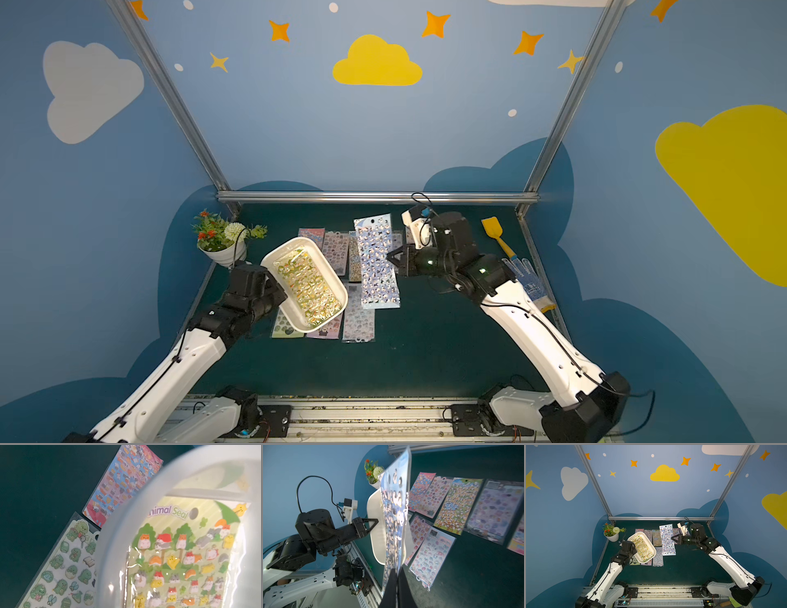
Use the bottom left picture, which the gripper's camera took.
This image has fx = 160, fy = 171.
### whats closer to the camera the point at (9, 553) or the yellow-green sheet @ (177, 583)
The point at (9, 553) and the yellow-green sheet @ (177, 583) differ in depth, and the closer of them is the yellow-green sheet @ (177, 583).

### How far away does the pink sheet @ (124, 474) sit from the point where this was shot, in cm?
The pink sheet @ (124, 474) has a depth from the camera of 30.5 centimeters.

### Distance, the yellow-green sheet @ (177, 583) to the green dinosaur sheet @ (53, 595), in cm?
The yellow-green sheet @ (177, 583) and the green dinosaur sheet @ (53, 595) are 15.5 centimeters apart.

